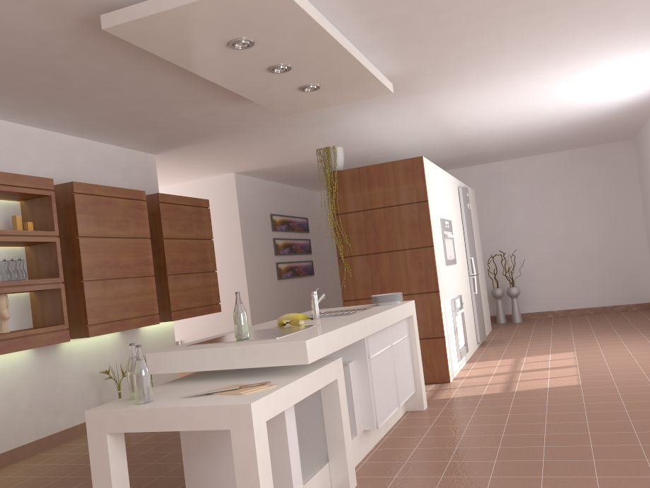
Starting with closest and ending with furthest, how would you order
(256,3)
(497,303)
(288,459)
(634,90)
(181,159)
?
(288,459) → (256,3) → (634,90) → (181,159) → (497,303)

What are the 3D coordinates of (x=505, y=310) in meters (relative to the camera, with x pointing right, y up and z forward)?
(2.84, -1.04, 9.84)

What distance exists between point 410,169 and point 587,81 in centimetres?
177

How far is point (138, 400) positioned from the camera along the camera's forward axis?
247 cm

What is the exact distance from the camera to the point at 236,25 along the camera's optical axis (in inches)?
125

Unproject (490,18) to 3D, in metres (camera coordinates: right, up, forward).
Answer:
(1.00, 1.37, 3.84)

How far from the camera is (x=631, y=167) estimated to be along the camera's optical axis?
9229 millimetres

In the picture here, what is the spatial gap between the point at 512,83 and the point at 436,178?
3.74 ft

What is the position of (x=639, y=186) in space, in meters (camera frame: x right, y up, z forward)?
(4.60, 0.84, 9.19)

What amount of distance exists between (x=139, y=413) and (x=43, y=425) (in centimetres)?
282

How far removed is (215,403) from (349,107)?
376 centimetres

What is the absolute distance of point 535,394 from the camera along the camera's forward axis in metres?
4.65

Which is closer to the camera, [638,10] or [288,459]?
[288,459]

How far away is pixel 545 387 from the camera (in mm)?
4824

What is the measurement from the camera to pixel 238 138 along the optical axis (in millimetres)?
6243

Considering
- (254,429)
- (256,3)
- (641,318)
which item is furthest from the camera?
(641,318)

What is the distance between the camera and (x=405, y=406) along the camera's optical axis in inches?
181

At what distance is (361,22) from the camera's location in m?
3.68

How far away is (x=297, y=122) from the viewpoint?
5.86m

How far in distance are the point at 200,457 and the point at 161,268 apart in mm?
3249

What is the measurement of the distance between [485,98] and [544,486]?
12.7 ft

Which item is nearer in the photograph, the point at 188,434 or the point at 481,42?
the point at 188,434

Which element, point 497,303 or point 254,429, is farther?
point 497,303
